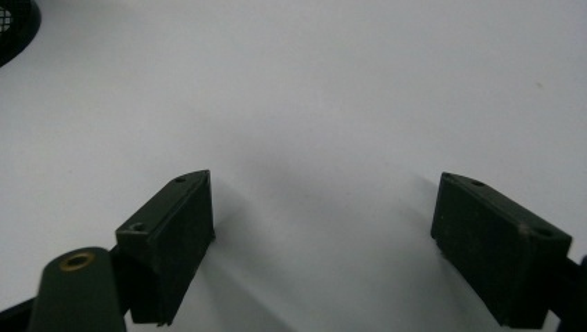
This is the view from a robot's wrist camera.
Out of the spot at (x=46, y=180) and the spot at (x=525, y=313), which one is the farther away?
spot at (x=46, y=180)
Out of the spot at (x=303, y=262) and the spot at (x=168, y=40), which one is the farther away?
spot at (x=168, y=40)
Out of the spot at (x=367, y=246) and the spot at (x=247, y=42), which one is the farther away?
spot at (x=247, y=42)
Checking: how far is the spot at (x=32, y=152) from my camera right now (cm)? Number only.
11
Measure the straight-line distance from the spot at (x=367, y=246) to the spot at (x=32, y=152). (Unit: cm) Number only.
12
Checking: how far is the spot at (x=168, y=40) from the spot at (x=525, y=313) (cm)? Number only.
17
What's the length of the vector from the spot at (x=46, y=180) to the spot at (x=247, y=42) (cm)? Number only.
10
